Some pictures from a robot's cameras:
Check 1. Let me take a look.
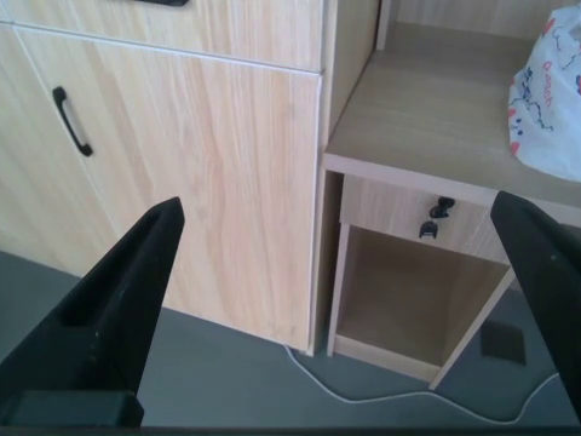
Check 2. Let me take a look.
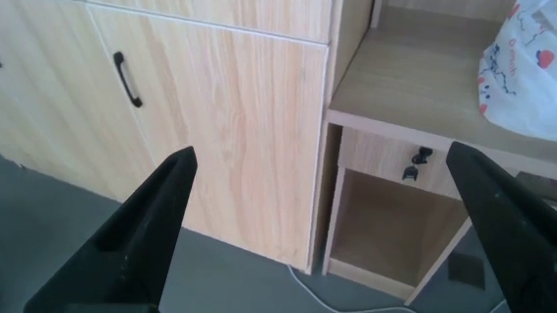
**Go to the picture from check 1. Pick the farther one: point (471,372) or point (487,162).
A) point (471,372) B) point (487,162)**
A)

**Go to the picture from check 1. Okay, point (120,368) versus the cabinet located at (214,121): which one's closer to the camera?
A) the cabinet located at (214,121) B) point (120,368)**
B)

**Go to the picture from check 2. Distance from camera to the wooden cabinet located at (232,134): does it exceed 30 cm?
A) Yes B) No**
A)

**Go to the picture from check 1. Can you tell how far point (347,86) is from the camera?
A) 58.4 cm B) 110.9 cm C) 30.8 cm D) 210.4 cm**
A)

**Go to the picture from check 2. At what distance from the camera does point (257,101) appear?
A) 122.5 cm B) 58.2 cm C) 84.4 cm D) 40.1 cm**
B)

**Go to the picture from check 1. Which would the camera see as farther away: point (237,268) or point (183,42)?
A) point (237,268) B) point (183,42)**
A)

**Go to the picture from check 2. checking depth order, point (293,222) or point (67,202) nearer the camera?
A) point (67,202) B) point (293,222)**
B)

